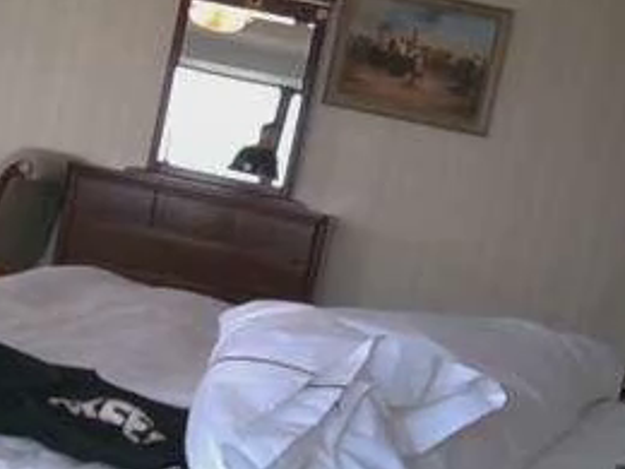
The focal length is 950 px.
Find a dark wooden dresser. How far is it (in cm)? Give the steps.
Position in the image: (135, 222)
Opposite edges: (64, 211), (321, 262)
Apparent span = sqrt((321 - 64)**2 + (262 - 211)**2) = 262 px
True span ~ 109.7 cm
Distance from the camera = focal length * true span / apparent span = 950 * 109.7 / 262 = 397.8 cm
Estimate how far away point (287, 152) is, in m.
4.33
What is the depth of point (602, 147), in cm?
430.4
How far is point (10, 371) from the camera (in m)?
1.18
